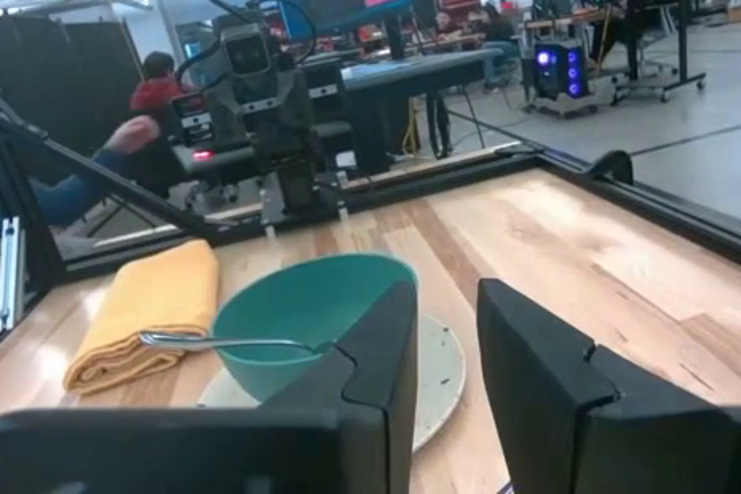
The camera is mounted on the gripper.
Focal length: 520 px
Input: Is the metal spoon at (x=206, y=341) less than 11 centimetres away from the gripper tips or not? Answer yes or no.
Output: No.
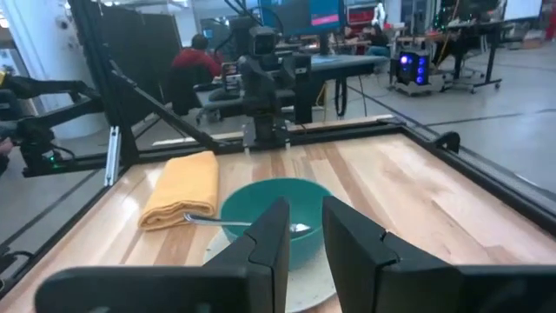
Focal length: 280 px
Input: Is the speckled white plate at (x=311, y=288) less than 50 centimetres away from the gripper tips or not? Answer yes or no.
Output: Yes.
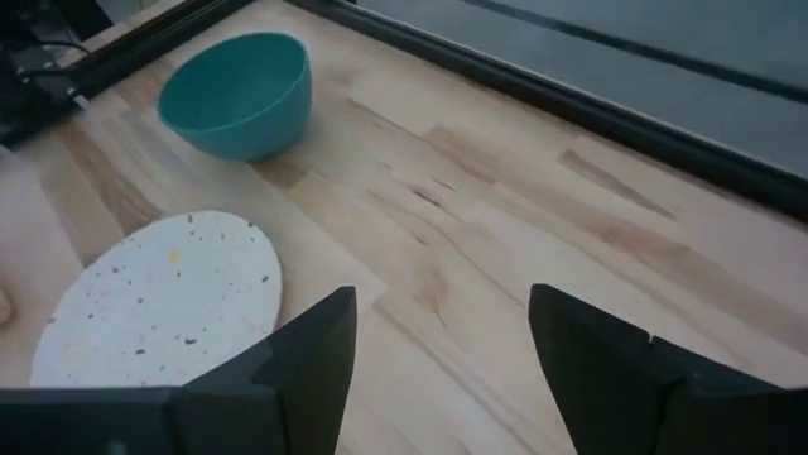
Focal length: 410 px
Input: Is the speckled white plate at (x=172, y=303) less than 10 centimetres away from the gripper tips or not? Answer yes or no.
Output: No.
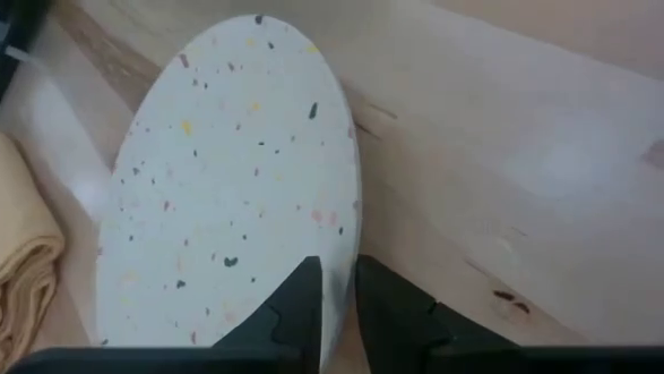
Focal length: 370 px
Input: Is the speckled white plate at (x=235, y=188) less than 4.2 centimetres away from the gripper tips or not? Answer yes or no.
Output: No.
